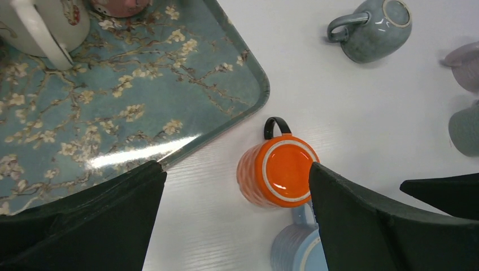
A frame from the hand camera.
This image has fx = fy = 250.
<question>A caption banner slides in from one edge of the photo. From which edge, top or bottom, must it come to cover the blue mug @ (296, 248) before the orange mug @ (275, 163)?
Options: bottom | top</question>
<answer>bottom</answer>
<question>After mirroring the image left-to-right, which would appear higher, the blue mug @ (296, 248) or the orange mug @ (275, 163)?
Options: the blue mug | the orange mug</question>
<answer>the orange mug</answer>
